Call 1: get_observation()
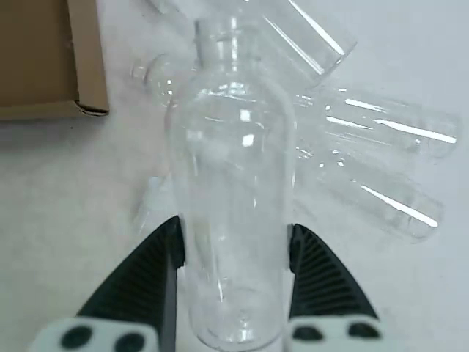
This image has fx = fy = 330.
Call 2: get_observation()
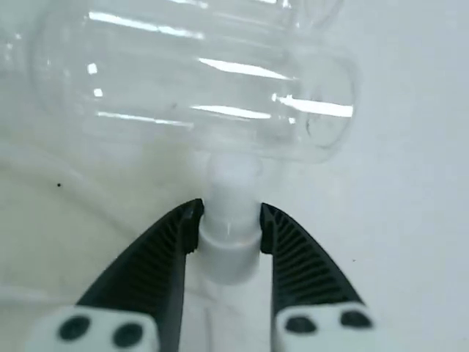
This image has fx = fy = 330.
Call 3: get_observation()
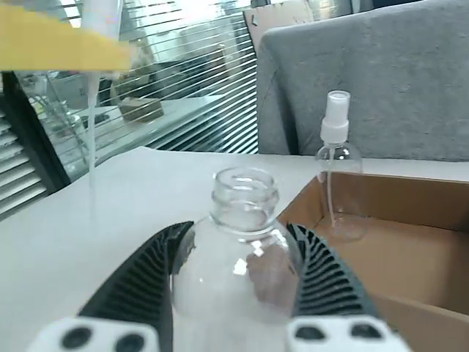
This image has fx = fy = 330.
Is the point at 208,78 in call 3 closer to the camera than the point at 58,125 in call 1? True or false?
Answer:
false
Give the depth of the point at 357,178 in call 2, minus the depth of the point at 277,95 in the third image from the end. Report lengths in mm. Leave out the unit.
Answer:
-81
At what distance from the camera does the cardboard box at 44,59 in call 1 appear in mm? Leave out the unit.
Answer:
240
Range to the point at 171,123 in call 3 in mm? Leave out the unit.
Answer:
1006
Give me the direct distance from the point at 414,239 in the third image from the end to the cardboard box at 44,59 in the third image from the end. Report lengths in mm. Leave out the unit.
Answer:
312
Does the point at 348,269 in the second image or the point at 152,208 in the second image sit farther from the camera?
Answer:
point at 348,269 in the second image
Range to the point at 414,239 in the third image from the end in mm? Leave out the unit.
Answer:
261
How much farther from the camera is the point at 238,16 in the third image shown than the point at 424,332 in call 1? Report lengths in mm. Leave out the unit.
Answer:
995
